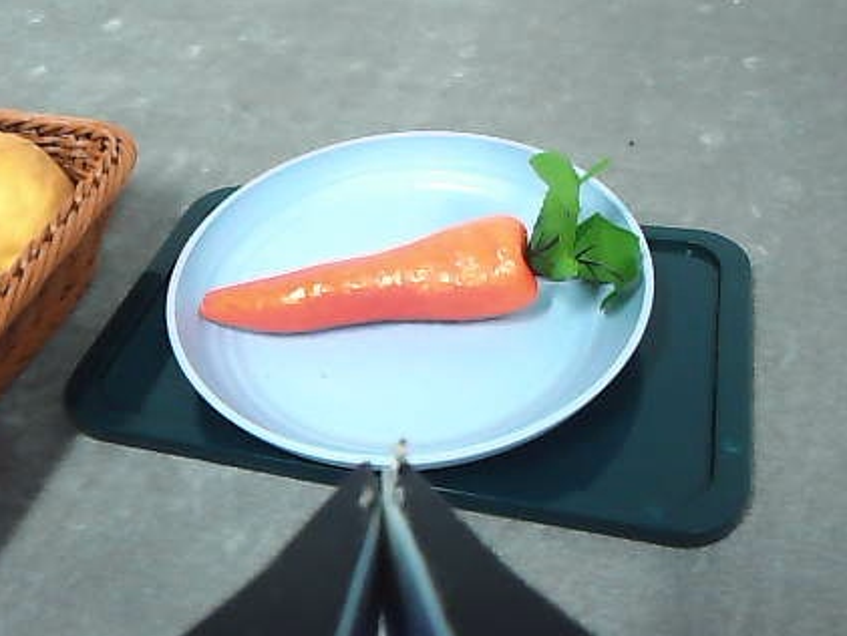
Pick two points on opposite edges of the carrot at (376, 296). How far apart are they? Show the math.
Real size ~ 11.5 cm
Edges: (253, 330), (525, 257)
Size in the image = sqrt((525 - 253)**2 + (330 - 257)**2) = 282 px
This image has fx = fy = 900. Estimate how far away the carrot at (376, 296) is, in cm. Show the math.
Distance from the camera = focal length * real size / size in the image = 900 * 11.5 / 282 = 36.7 cm
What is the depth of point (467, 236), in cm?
36.4
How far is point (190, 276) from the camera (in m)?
0.39
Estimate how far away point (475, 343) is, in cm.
36.9
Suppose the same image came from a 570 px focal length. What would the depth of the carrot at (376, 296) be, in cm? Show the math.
Distance from the camera = focal length * real size / size in the image = 570 * 11.5 / 282 = 23.2 cm
